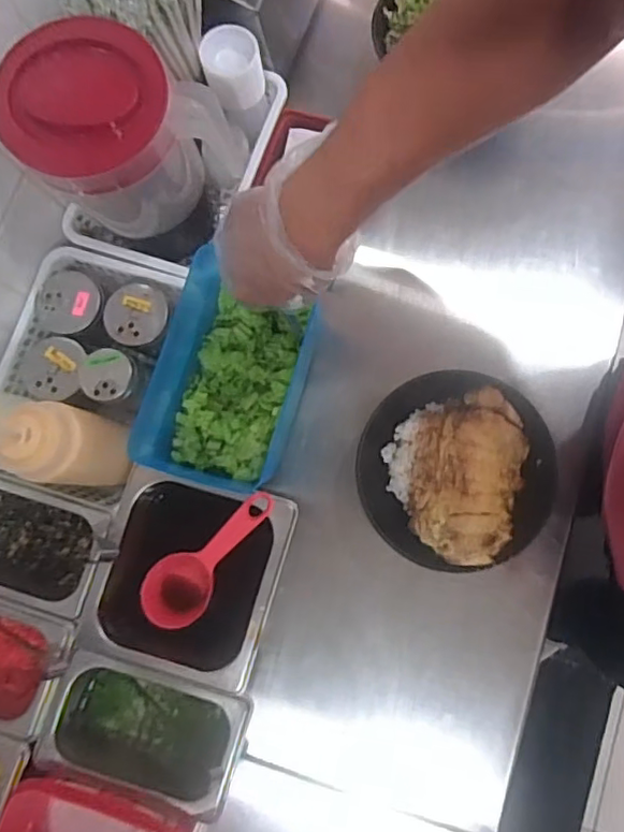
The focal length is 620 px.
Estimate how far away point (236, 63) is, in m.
0.580
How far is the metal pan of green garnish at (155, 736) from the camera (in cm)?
56.8
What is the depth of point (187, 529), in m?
0.557
